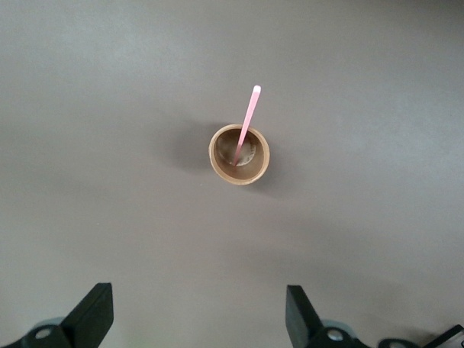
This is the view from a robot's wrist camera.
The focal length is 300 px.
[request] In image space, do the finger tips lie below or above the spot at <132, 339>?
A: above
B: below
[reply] A: above
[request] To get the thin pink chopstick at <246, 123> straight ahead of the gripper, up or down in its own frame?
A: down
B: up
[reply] B: up
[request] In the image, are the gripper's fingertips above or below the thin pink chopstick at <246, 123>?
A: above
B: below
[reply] B: below
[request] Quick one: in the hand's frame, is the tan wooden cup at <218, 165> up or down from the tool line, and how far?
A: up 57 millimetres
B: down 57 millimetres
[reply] A: up 57 millimetres
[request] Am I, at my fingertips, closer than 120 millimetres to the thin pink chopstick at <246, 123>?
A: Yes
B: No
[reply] B: No
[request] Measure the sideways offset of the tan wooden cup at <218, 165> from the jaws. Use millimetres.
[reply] Right 9 millimetres
